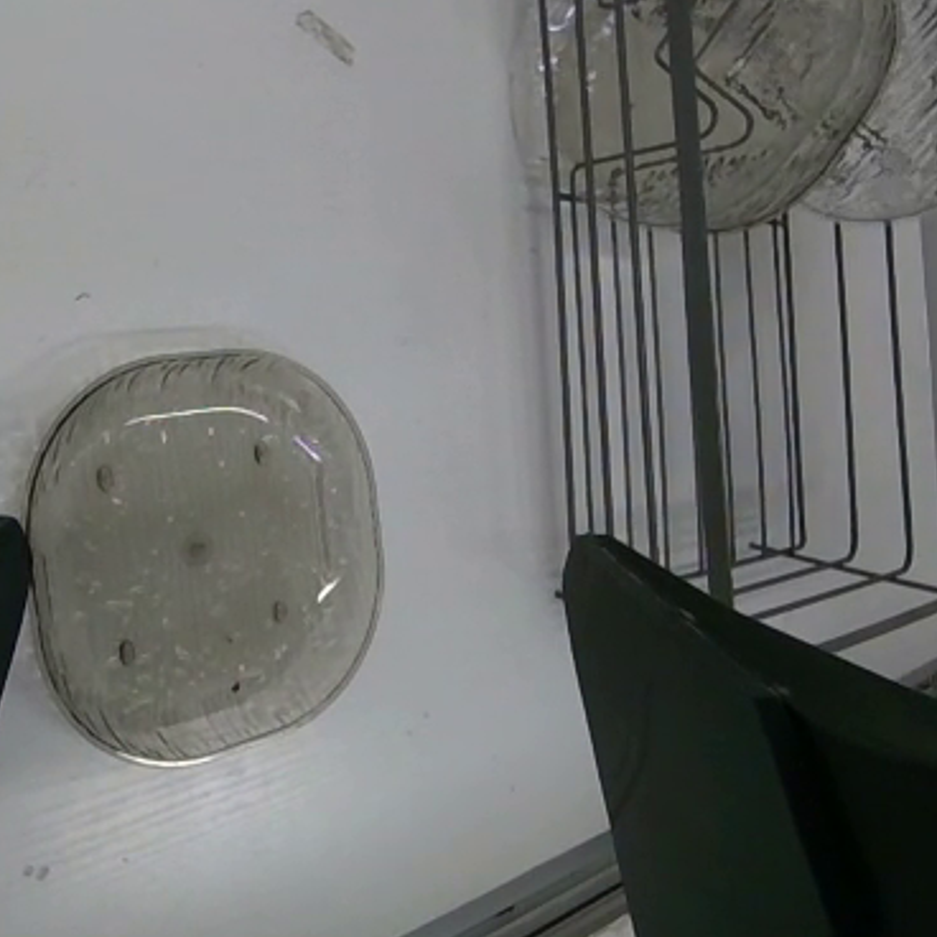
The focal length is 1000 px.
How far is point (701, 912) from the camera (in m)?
0.10
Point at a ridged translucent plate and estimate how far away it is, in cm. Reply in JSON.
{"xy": [204, 533], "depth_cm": 37.3}
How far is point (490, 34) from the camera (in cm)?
47.1
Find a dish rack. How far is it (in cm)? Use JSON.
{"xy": [770, 385], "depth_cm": 59.8}
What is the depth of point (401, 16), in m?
0.44
